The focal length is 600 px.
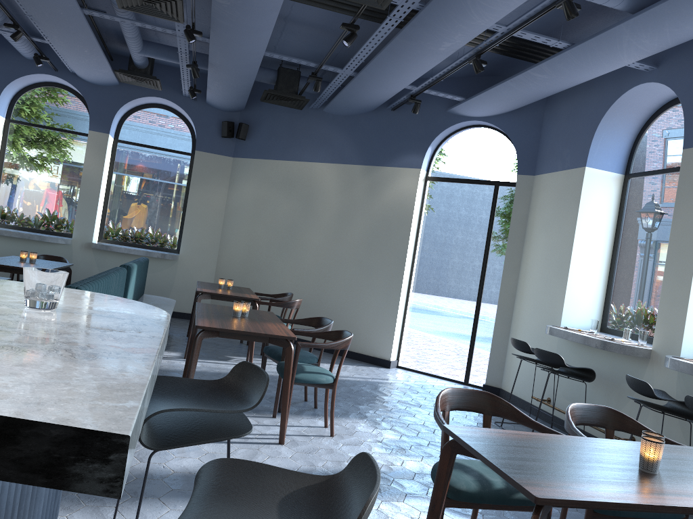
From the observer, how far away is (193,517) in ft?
3.64

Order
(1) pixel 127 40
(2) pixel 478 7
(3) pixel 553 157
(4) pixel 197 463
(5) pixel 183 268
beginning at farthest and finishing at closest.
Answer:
1. (5) pixel 183 268
2. (1) pixel 127 40
3. (3) pixel 553 157
4. (2) pixel 478 7
5. (4) pixel 197 463

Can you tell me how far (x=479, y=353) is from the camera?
756 cm

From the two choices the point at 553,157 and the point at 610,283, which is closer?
the point at 610,283

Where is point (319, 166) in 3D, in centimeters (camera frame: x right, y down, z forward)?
(-39, -136, 878)

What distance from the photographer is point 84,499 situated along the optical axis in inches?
115

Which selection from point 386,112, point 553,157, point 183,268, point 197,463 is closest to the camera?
point 197,463

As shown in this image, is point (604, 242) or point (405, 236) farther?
point (405, 236)

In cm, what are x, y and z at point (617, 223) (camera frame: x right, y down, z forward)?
(286, -38, 634)

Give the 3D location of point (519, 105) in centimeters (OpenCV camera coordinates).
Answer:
(198, -177, 686)

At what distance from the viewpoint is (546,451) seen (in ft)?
7.41

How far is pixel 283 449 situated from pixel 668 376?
308 centimetres

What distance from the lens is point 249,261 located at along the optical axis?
931 centimetres

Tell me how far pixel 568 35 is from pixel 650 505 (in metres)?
5.28

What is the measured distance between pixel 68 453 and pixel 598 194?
6291 millimetres

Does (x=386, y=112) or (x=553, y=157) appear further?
(x=386, y=112)

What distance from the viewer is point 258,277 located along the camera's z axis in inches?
362

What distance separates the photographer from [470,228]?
775cm

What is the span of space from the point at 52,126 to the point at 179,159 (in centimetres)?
197

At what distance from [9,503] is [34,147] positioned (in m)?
9.54

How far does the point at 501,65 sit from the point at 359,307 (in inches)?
141

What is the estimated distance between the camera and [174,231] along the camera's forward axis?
9.95 m

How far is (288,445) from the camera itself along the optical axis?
4.19m
